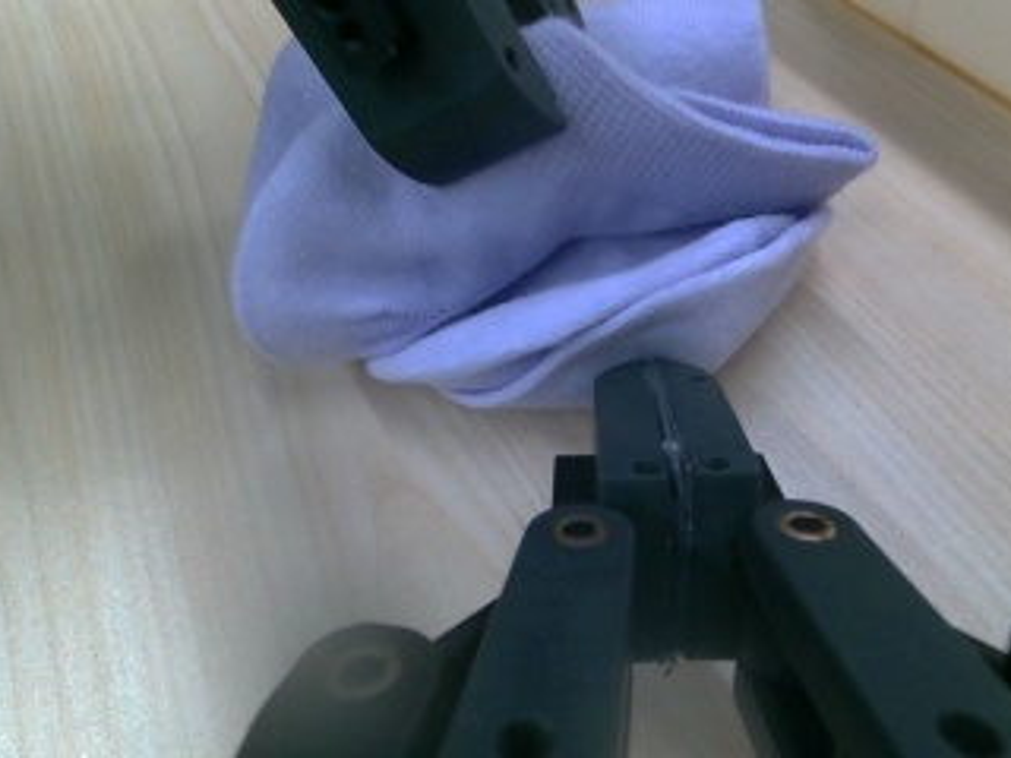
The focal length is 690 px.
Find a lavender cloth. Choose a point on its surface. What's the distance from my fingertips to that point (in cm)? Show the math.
Where the fingertips would meet: at (644, 418), depth: about 11.2 cm
Lavender cloth: at (601, 254), depth: about 10.3 cm
Forward = object depth - fingertip depth = 10.3 - 11.2 = -0.9 cm
Right of the fingertips: about -0.7 cm
Down from the fingertips: about -2.5 cm
Total distance = sqrt(forward^2 + right^2 + down^2) = sqrt((-0.9)^2 + (-0.7)^2 + (-2.5)^2) = 2.7 cm
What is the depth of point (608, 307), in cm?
8.9
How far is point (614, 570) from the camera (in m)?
0.061
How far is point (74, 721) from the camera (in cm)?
10.2
